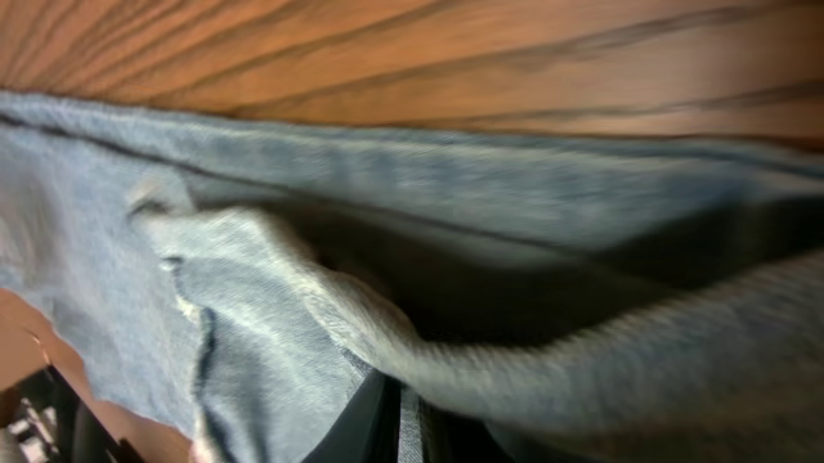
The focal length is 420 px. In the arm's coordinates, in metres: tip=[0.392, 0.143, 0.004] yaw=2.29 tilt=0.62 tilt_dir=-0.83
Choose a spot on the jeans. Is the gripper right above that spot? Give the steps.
Jeans: at (425, 360)
Spot straight below the gripper: (433, 356)
Gap right in the image: about 0.005 m
Gap up in the image: about 0.010 m
Image right, in the arm's axes = (cos(yaw), sin(yaw)) = (cos(2.29), sin(2.29)) = (-0.659, 0.752)
Image up, in the arm's axes = (-sin(yaw), cos(yaw)) = (-0.752, -0.659)
Move = gap right * image right + gap up * image up = 0.005 * (-0.659, 0.752) + 0.010 * (-0.752, -0.659) = (-0.011, -0.003) m
New position = tip + move = (0.392, 0.143) + (-0.011, -0.003) = (0.381, 0.140) m
Distance to move = sqrt((-0.011)^2 + (-0.003)^2) = 0.011 m
Lined up (within 0.02 m)? 0.011 < 0.02, so yes
